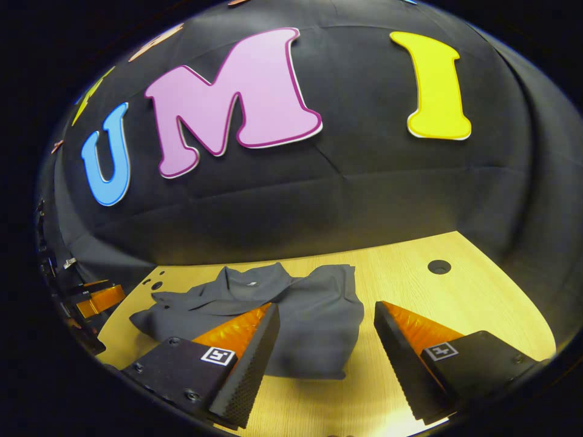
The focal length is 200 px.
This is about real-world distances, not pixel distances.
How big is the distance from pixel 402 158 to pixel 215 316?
1.759 feet

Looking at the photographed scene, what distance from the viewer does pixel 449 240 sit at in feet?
1.243

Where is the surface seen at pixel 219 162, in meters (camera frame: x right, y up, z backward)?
(-0.140, 0.119, -0.340)

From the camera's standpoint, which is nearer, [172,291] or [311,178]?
[311,178]

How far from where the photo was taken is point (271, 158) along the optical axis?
33.3 centimetres

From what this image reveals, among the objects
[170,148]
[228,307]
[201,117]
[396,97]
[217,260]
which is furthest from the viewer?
[217,260]

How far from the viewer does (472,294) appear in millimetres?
202

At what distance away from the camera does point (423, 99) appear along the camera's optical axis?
230mm

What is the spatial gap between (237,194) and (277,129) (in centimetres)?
16.4

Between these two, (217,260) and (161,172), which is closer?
(161,172)

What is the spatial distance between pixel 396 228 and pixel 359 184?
170 millimetres

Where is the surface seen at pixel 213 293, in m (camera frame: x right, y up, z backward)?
(-0.204, -0.209, -0.431)

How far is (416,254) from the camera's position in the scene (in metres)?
0.378

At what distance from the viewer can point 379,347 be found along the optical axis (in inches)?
7.83

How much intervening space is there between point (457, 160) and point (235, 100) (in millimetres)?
464

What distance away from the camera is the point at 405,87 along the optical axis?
0.735 ft

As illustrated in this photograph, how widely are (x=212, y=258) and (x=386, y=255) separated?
473mm

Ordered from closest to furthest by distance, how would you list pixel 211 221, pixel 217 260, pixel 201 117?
pixel 201 117
pixel 211 221
pixel 217 260

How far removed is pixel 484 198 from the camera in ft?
1.061

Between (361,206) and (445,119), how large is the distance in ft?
0.928

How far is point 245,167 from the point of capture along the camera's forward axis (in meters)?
0.345

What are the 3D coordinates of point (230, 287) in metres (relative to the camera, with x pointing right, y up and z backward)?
(-0.156, -0.192, -0.439)
